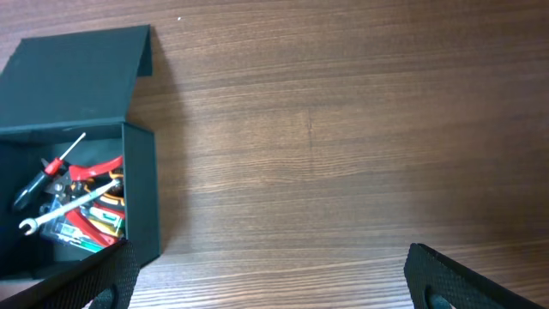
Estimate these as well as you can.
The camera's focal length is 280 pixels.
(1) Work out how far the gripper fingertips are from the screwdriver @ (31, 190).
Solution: Roughly 0.44m.
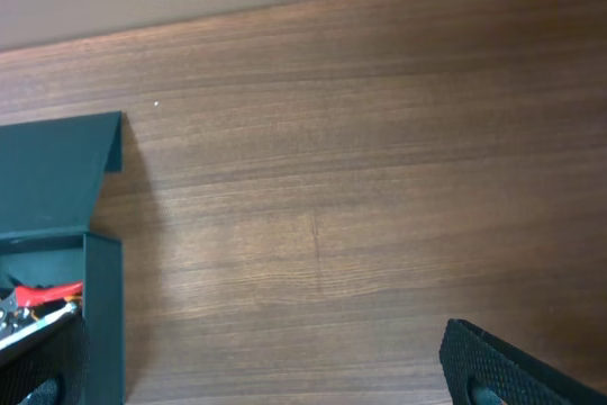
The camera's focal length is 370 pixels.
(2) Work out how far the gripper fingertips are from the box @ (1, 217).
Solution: Roughly 0.38m.
